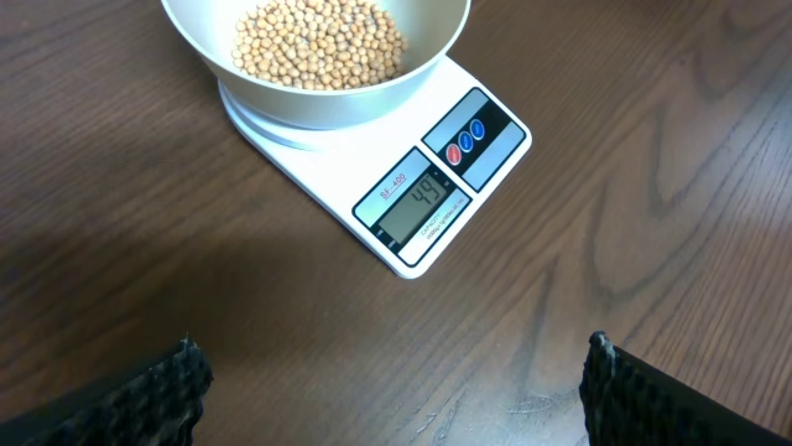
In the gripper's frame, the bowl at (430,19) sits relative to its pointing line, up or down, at 8 cm up.
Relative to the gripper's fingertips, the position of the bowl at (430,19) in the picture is higher.
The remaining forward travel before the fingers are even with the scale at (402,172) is 19 cm.
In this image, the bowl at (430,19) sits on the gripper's right.
